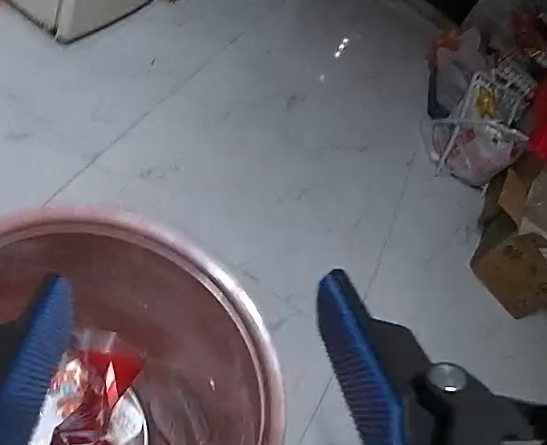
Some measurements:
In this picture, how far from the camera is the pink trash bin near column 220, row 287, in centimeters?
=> It's 35.8 cm away.
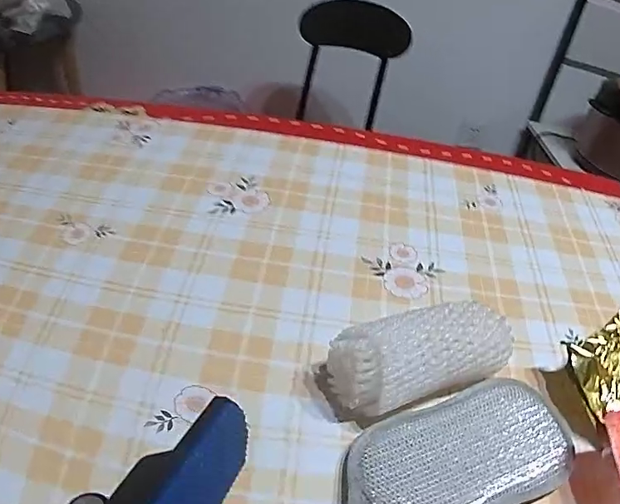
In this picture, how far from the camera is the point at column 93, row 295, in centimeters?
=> It's 40.5 cm away.
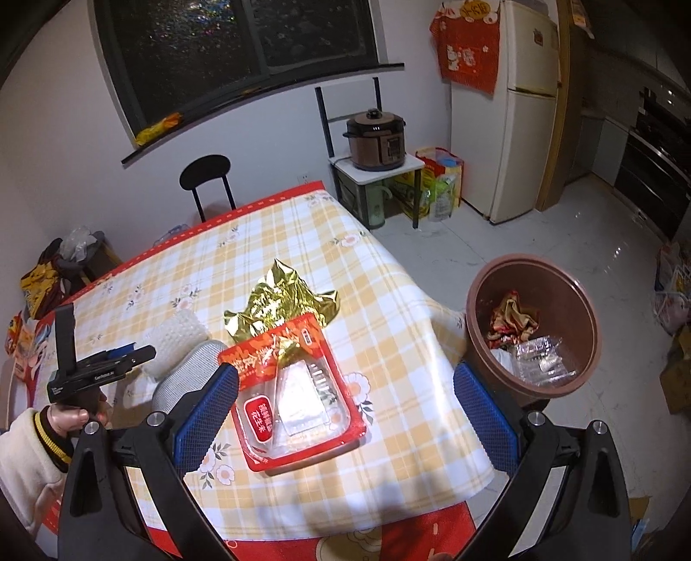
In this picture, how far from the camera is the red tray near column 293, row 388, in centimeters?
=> It's 28.9 cm away.
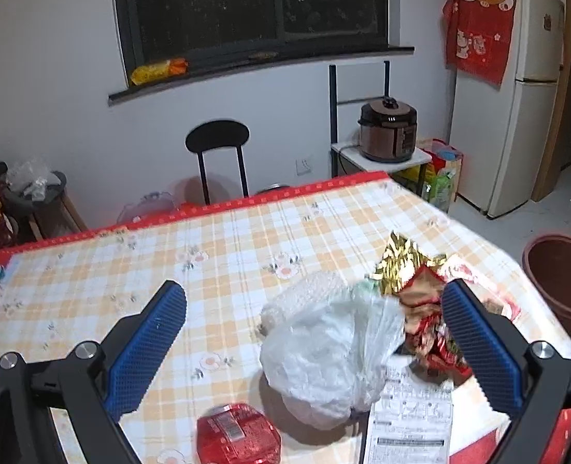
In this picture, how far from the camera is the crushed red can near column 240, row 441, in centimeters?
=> It's 30.8 cm away.
